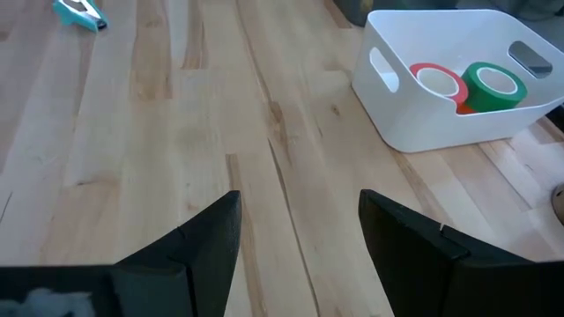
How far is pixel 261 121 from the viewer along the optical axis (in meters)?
0.298

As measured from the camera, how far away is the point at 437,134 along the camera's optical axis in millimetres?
273

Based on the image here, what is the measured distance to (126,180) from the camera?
240 millimetres

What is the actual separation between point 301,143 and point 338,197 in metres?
0.066

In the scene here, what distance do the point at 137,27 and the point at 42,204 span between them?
256mm

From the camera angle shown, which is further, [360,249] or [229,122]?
[229,122]

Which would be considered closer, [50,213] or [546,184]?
[50,213]

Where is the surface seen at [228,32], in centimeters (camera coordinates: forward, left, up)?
(38.8, 7.0, 17.2)

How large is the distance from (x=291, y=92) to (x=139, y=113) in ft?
0.534

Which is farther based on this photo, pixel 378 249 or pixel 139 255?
pixel 378 249

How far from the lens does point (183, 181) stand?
0.808 feet

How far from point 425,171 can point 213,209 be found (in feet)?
0.846

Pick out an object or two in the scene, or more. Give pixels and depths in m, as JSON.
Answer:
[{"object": "tape", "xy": [438, 83], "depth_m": 0.293}, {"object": "white bin", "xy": [414, 123], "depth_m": 0.260}]

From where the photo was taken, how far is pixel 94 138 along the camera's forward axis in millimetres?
261

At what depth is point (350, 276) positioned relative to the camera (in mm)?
216

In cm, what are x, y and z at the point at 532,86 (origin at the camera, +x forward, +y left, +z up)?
(31.7, -28.3, 8.0)

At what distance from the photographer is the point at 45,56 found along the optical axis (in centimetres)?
31.7

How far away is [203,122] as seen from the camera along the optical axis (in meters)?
0.288
